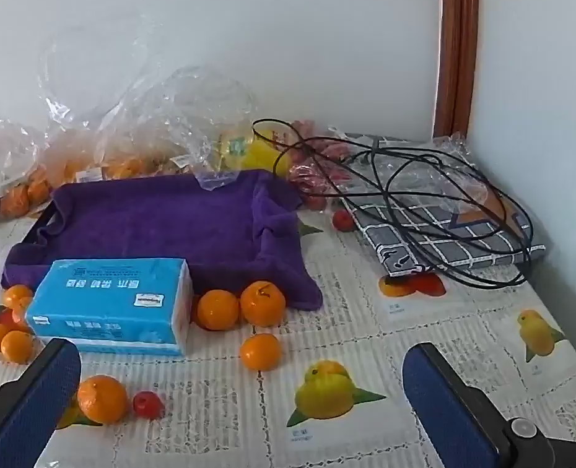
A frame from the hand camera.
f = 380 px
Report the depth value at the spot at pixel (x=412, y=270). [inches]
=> about 16.1in
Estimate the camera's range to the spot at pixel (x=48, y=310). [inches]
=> about 11.8in
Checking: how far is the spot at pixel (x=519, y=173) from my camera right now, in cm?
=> about 53.4cm
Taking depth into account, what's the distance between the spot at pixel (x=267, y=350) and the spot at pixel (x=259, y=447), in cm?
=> about 8.6cm
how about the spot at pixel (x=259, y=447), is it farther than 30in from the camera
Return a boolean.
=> false
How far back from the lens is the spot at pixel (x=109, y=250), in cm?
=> about 45.3cm
